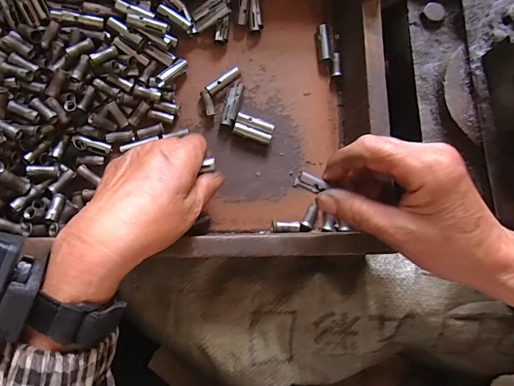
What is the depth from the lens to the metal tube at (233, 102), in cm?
35.0
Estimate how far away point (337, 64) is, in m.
0.36
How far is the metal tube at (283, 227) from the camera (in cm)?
33.4
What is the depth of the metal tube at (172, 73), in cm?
34.4
